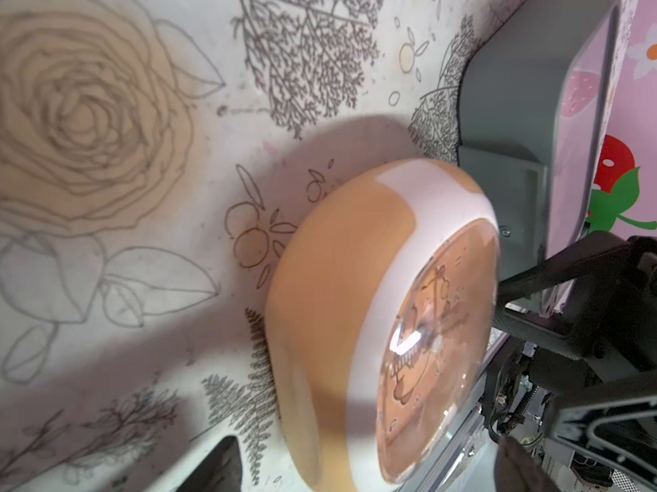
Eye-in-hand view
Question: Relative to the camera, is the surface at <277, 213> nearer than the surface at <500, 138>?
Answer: yes

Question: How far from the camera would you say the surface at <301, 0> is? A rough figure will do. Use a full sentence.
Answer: The surface at <301, 0> appears at a camera distance of 9 cm.

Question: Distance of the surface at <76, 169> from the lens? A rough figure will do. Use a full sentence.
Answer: From where the picture was taken, the surface at <76, 169> is about 7 cm away.

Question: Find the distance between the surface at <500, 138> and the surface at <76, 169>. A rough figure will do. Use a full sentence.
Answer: The distance from the surface at <500, 138> to the surface at <76, 169> is 14 cm.

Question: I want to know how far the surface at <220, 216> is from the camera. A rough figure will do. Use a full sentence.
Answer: The surface at <220, 216> appears at a camera distance of 9 cm.

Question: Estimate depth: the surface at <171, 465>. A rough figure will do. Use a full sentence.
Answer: The distance from the camera to the surface at <171, 465> is 10 cm.

